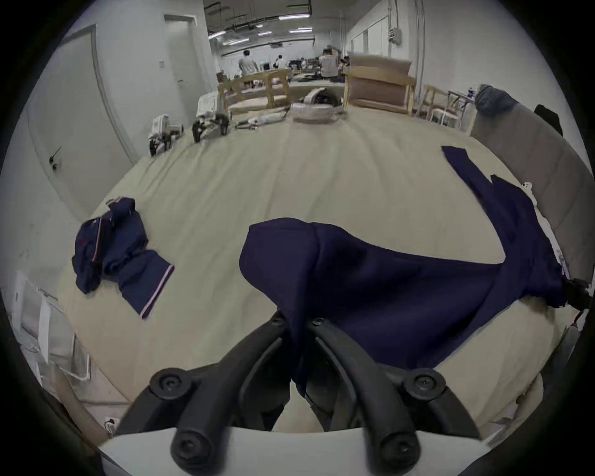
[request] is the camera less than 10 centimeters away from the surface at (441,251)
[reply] No.
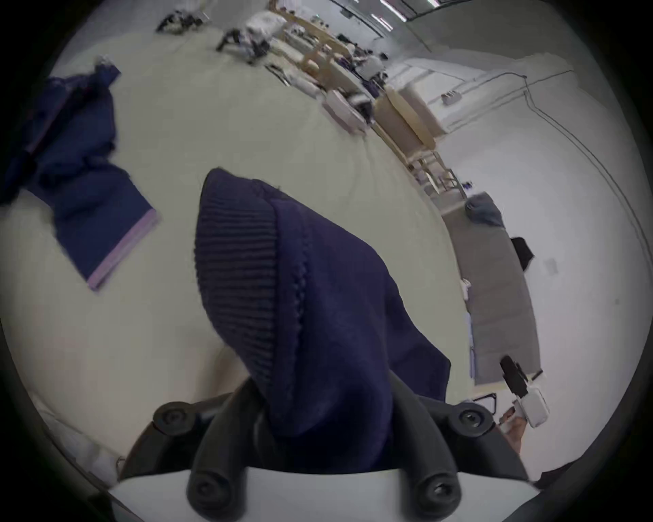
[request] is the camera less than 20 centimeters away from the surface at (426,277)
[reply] No.
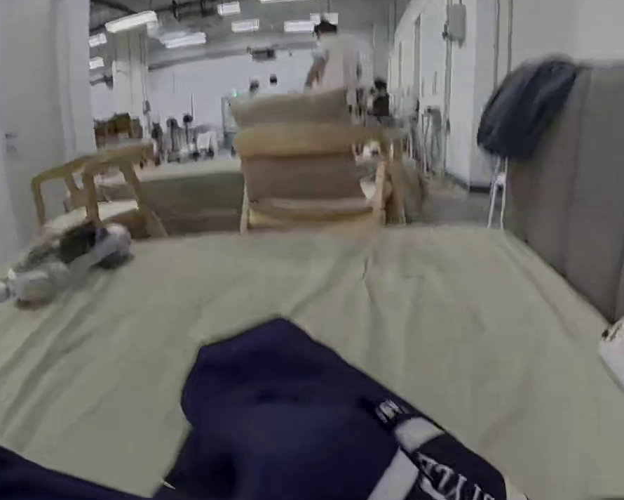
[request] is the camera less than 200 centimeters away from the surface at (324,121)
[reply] Yes.
